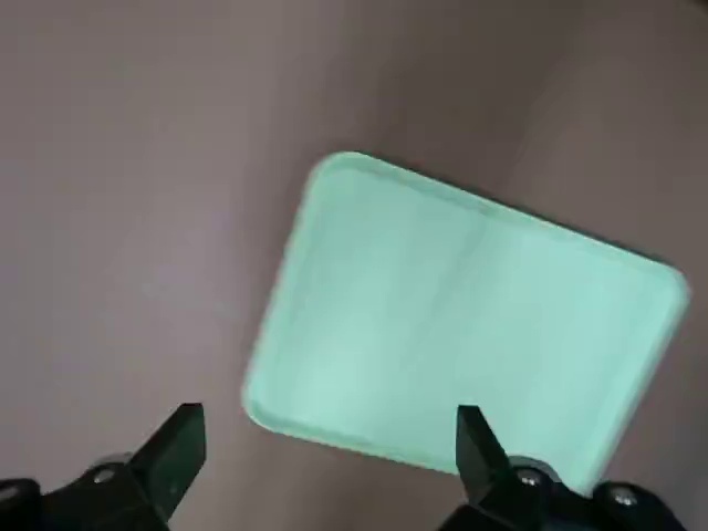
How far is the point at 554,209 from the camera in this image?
1.307ft

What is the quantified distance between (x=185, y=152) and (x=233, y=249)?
0.295ft

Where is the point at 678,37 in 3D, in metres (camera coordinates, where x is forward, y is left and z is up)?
(0.376, -0.284, 0.207)

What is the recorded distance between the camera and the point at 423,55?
35.8cm

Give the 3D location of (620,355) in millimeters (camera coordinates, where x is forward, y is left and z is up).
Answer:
(439, -272, -87)

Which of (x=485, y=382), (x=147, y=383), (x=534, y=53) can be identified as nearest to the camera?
(x=534, y=53)

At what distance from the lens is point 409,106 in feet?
1.200

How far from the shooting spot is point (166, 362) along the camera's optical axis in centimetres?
39.3

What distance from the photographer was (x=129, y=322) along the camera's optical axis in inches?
15.02

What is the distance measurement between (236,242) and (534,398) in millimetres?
334

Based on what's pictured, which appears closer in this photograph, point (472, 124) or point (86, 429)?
point (472, 124)

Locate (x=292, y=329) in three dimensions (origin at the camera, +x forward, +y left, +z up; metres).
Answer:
(0.397, 0.058, -0.053)

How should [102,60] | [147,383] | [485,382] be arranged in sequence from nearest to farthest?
[102,60]
[147,383]
[485,382]

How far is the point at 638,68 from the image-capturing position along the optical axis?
1.241 feet

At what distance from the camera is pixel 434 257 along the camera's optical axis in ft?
1.300

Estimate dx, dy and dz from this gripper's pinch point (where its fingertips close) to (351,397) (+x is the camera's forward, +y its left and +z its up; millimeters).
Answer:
(262, -4, -72)

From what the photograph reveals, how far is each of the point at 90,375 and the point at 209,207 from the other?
0.192 m

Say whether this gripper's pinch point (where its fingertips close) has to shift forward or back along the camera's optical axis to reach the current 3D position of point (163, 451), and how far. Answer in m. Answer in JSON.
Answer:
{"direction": "back", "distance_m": 0.045}

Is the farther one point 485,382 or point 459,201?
point 485,382

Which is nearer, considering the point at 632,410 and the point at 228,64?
the point at 228,64

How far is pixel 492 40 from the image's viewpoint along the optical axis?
361 mm

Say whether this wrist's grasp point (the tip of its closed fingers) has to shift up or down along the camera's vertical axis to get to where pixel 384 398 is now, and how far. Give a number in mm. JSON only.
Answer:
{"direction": "down", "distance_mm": 74}

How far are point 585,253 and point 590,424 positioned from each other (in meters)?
0.187

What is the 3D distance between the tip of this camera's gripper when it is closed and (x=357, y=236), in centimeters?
24.4

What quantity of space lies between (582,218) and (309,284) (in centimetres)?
26.4

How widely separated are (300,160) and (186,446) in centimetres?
28.2

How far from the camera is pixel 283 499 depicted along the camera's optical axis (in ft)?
1.432
